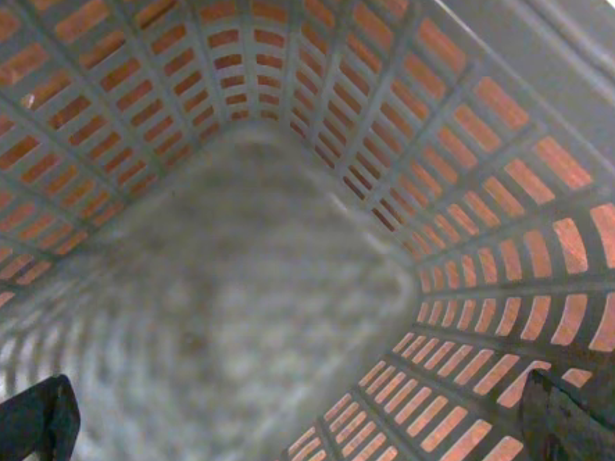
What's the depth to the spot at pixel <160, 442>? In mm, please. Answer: 353
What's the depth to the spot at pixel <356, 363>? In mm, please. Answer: 370
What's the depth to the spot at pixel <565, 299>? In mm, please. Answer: 203
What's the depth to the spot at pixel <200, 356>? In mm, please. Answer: 367
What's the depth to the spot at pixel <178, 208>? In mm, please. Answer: 390
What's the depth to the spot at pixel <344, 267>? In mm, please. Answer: 387
